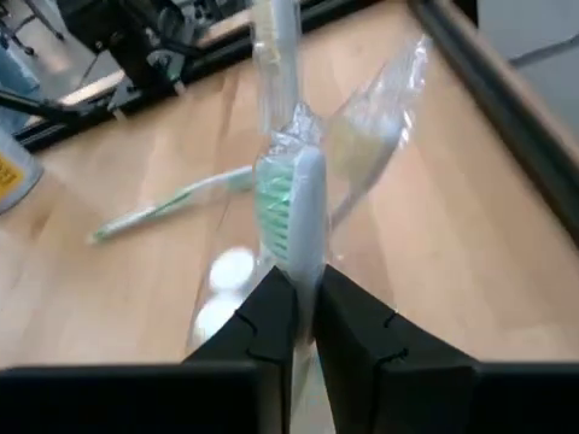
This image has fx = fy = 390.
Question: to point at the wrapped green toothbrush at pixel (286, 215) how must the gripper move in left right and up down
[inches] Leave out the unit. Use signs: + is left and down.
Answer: +0.3, -0.9

